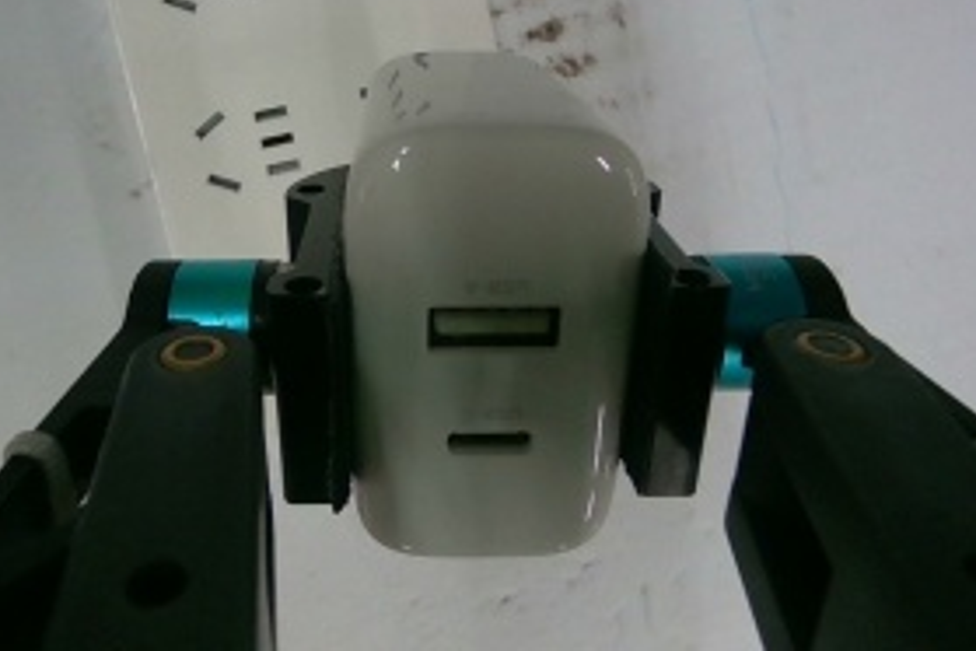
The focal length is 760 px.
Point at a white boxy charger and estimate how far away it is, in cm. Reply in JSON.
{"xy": [498, 194], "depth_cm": 8.1}
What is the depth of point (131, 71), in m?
0.175
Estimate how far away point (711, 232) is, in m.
0.222
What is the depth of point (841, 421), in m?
0.064
